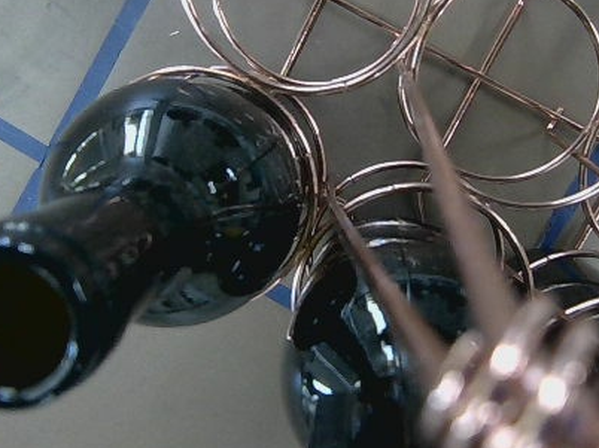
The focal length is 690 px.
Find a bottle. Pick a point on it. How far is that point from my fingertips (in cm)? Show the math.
Where the fingertips would meet: at (416, 435), depth ~ 16.0 cm
Bottle: at (179, 197), depth ~ 17.6 cm
Forward = object depth - fingertip depth = 17.6 - 16.0 = 1.6 cm
Right of the fingertips ~ -5.9 cm
Down from the fingertips ~ -5.5 cm
Distance = sqrt(forward**2 + right**2 + down**2) = sqrt(1.6**2 + (-5.9)**2 + (-5.5)**2) = 8.2 cm
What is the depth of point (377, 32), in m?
0.34
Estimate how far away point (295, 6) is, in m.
0.34
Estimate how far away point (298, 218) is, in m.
0.21
